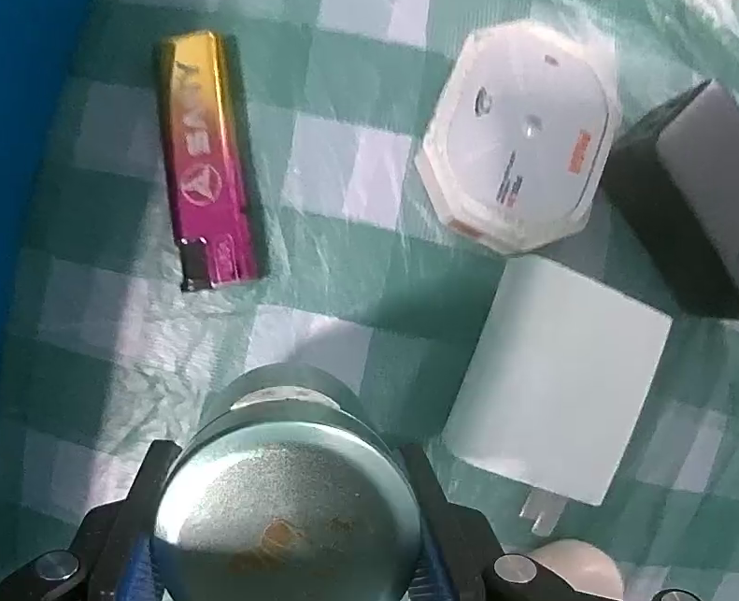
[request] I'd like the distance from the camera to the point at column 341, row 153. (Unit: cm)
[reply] 17.2
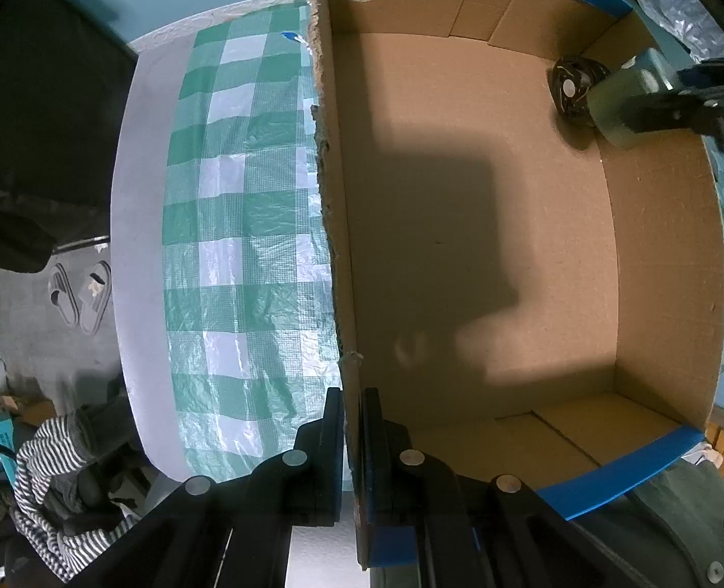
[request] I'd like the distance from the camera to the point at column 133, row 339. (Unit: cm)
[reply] 18.8
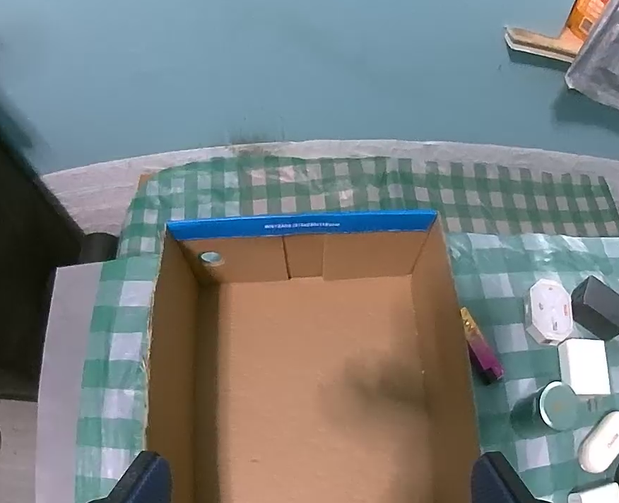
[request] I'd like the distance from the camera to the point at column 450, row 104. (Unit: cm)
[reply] 82.4
